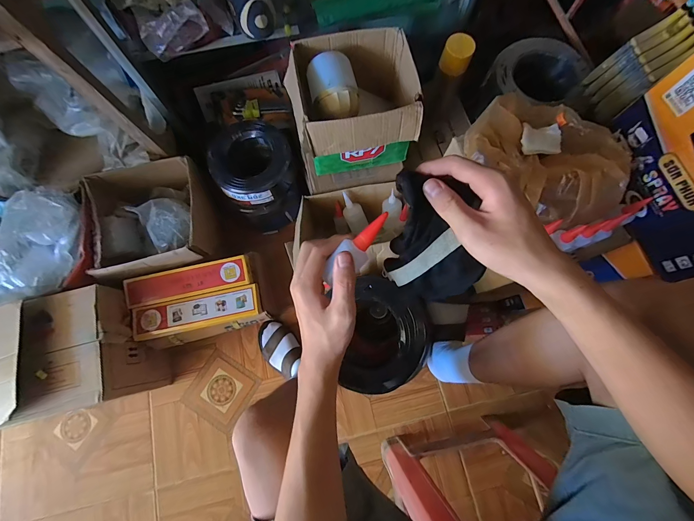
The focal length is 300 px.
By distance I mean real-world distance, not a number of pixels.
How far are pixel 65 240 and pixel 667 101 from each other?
1.146 m

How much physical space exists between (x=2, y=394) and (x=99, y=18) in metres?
0.755

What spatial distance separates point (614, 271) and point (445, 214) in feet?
1.728

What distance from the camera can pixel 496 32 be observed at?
1.024 metres

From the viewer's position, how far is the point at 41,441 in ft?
2.721

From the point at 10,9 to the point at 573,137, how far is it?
34.69 inches

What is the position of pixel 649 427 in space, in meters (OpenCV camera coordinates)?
(0.238, 0.132, 0.240)

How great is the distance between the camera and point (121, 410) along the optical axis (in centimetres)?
81.8

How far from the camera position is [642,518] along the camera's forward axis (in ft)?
0.929

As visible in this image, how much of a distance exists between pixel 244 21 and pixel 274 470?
0.802 metres

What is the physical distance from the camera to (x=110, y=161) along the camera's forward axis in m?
0.756

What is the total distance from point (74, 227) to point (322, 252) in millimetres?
743

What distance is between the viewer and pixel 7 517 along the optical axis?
0.792m

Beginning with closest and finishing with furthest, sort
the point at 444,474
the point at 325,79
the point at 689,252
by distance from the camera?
the point at 689,252, the point at 325,79, the point at 444,474

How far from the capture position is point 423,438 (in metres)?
0.820

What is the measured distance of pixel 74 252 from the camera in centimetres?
71.4

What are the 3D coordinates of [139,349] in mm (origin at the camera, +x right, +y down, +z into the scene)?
(-521, 224, 766)

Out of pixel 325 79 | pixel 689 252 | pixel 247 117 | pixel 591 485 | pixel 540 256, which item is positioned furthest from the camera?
pixel 247 117

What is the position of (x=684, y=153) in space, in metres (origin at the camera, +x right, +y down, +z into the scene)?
(0.470, -0.148, 0.424)

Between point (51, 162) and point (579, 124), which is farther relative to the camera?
point (51, 162)

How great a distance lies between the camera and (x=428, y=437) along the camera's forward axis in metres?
0.822

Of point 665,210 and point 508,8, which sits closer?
point 665,210

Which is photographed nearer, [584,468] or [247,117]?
[584,468]
